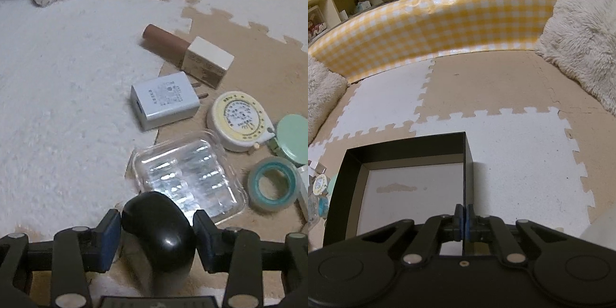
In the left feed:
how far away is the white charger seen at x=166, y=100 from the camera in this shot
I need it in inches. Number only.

8.8

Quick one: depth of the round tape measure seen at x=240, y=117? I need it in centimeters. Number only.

23.3

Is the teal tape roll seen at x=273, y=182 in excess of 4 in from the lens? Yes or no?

yes

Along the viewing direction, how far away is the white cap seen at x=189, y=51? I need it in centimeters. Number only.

23.9

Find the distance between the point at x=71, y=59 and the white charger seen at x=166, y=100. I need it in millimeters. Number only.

102

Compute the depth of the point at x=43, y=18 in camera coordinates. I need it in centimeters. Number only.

26.9

